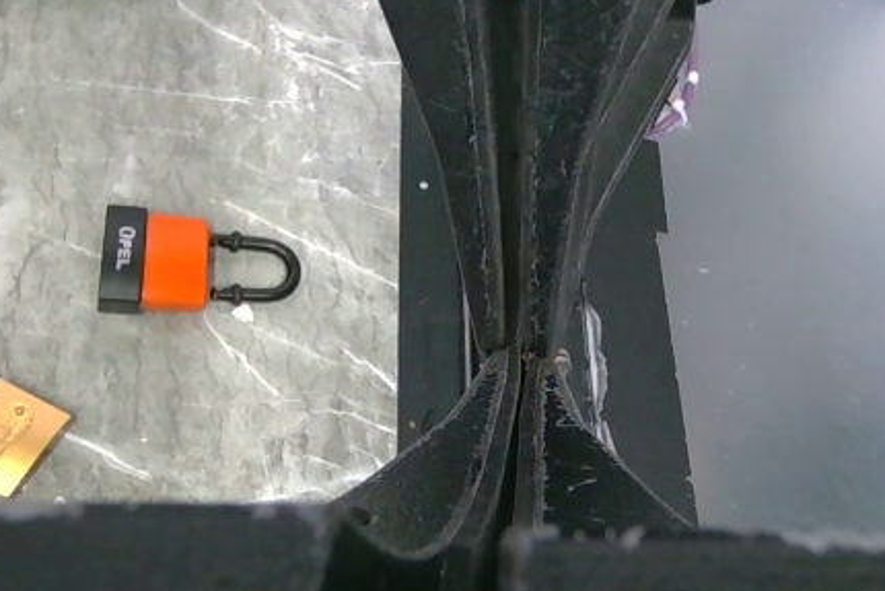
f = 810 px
### If the brass padlock at column 3, row 437 stays put and the orange-red padlock at column 155, row 252 is nudged so they separate, which way is the orange-red padlock at column 155, row 252 nudged, left or right, as the camera sees it?
Right

### A person stands across from the camera looking straight at it. To that person, is the brass padlock at column 3, row 437 on the left or right side of the orange-red padlock at column 155, row 252?
Right

### If the photo were rotated 90 degrees clockwise, which would be further left: the orange-red padlock at column 155, row 252 or the brass padlock at column 3, row 437?
The brass padlock

